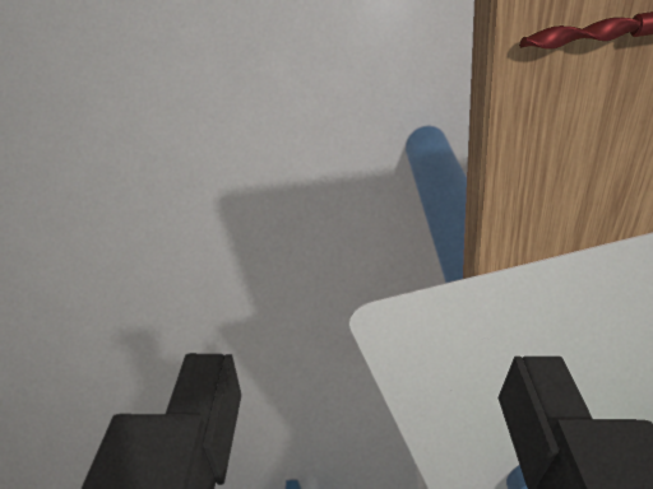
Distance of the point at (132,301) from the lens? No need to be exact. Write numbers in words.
one hundred twenty-six centimetres

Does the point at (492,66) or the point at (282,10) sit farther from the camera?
the point at (282,10)

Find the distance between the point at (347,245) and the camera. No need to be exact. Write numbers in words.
one hundred twelve centimetres

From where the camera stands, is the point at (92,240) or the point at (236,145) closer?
the point at (236,145)

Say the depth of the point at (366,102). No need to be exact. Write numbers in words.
ninety centimetres

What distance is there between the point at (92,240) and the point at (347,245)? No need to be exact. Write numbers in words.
sixty-six centimetres

